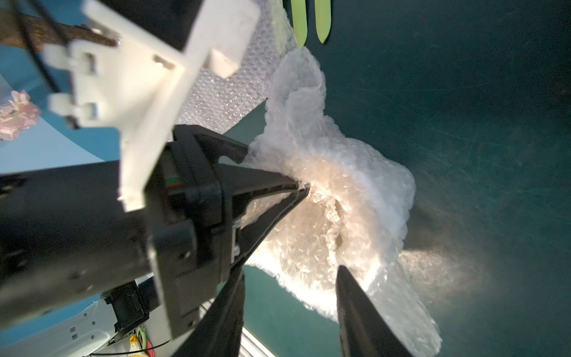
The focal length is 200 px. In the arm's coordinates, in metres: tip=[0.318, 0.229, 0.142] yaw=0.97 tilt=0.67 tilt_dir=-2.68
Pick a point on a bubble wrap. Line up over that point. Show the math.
Bubble wrap: at (346, 227)
Going straight down, the gripper lands at: (324, 246)
Offset right in the image ≈ 0.014 m
Offset up in the image ≈ 0.017 m
Image right, in the arm's axes = (cos(yaw), sin(yaw)) = (cos(0.97), sin(0.97)) = (0.565, 0.825)
Image up, in the arm's axes = (-sin(yaw), cos(yaw)) = (-0.825, 0.565)
Move = offset right * image right + offset up * image up = 0.014 * (0.565, 0.825) + 0.017 * (-0.825, 0.565) = (-0.006, 0.021) m
New position = tip + move = (0.318, 0.229) + (-0.006, 0.021) = (0.312, 0.250) m
Length of the move = sqrt((-0.006)^2 + 0.021^2) = 0.022 m
Lined up before moving (within 0.02 m)? 0.022 >= 0.02, so no
